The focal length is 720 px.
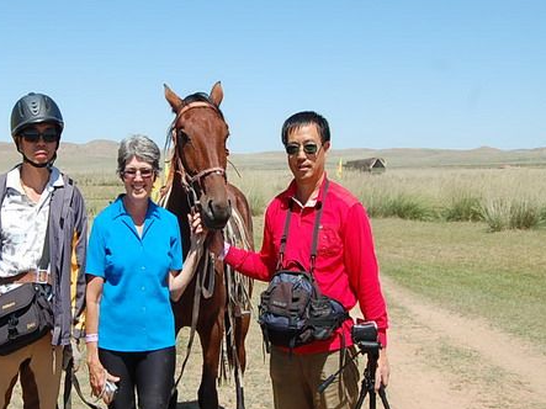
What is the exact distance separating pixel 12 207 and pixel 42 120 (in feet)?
1.45

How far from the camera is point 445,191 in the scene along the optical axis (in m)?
23.4

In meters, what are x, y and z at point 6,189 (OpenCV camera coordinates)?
(-1.28, -0.07, 3.35)

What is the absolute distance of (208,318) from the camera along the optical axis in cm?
457

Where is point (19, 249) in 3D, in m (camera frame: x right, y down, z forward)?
(-1.20, 0.22, 3.33)

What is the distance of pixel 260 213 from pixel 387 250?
872 centimetres

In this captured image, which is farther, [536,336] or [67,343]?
[536,336]

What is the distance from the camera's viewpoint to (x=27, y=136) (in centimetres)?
335

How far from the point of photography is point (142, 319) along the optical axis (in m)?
3.39

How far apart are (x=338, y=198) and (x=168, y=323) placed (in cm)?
101

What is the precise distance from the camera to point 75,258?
3.56 m

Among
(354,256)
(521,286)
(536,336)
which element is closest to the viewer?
(354,256)

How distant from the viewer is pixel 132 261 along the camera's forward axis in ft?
11.1

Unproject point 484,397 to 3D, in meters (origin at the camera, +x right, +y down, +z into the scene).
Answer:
(1.82, 1.67, 6.67)

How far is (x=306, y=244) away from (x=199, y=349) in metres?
5.06

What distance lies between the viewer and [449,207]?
73.7 ft

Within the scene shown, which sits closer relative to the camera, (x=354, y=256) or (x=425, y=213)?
(x=354, y=256)

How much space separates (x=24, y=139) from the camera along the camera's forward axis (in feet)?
11.0

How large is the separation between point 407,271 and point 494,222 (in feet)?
21.8

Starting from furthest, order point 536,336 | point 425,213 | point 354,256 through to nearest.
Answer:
point 425,213, point 536,336, point 354,256

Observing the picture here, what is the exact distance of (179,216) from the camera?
4338 millimetres

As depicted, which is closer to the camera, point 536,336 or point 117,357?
point 117,357

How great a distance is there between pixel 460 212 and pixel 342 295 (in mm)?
19469
